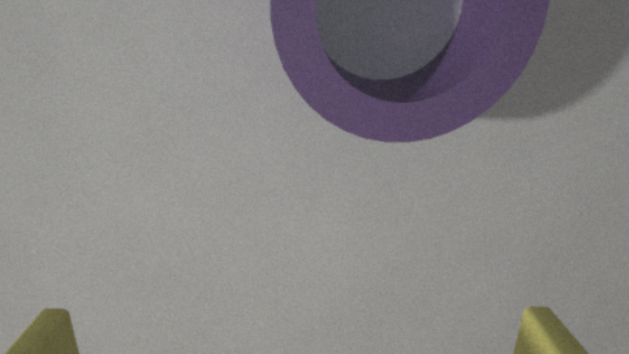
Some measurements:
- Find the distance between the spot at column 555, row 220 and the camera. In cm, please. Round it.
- approx. 29 cm
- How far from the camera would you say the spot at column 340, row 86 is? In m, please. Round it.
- approx. 0.20 m
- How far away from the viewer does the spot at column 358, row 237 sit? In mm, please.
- approx. 289 mm
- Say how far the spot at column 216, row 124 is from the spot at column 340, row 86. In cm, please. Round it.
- approx. 8 cm
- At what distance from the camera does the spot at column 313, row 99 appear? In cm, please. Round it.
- approx. 20 cm
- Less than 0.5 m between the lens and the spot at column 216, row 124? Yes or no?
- yes
